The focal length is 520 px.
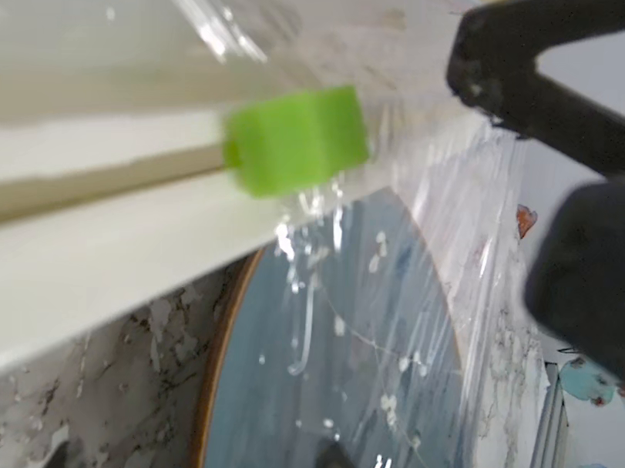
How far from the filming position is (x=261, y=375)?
186 mm

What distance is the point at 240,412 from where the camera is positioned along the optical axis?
6.83 inches

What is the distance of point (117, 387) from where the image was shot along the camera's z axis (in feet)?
0.454

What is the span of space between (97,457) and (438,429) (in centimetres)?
24.6

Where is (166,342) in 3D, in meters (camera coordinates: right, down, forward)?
(-0.045, 0.031, 0.156)

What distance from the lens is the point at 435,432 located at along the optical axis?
13.05 inches

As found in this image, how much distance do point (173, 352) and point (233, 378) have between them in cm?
2.1

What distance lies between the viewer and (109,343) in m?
0.137

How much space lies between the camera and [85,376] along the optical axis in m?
0.129

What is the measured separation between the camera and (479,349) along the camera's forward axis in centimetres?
47.6

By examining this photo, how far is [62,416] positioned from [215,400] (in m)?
0.048

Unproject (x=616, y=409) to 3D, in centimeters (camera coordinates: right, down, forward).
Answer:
(35.8, 19.5, 77.4)

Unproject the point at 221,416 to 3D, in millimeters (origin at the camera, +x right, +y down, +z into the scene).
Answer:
(-29, 51, 162)

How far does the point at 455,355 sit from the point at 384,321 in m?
0.130

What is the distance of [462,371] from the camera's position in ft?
1.344

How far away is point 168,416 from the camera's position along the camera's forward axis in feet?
0.508
